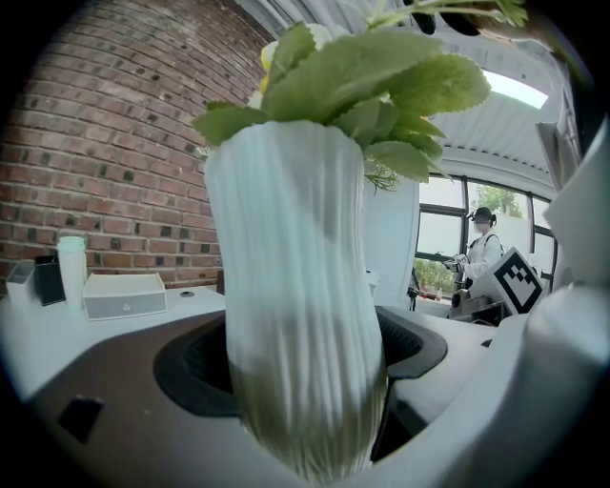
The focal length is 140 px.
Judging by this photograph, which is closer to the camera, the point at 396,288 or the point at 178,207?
the point at 178,207

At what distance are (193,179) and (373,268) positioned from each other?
224.2 centimetres

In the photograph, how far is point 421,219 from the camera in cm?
207.5

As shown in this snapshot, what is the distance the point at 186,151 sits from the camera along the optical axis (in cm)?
43.5

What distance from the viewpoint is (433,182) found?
1.975 meters

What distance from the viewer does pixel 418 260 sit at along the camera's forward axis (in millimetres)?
2064

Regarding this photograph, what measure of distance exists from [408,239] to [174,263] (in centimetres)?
267.7

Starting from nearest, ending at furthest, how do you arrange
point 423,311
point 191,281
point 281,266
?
point 281,266 → point 191,281 → point 423,311

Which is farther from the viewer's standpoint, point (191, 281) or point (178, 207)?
point (191, 281)

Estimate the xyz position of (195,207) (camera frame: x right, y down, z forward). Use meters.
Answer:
(-0.479, -0.156, 0.530)

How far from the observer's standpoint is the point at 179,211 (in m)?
0.473

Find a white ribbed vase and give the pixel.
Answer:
[286,237]

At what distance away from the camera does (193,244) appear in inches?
21.35

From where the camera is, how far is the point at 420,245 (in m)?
2.069

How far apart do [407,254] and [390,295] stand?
2.320 ft

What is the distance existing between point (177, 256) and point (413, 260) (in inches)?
108.33

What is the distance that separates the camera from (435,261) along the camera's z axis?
192.8 cm

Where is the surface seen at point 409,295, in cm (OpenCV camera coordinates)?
(168.8, 86.7, 197.9)
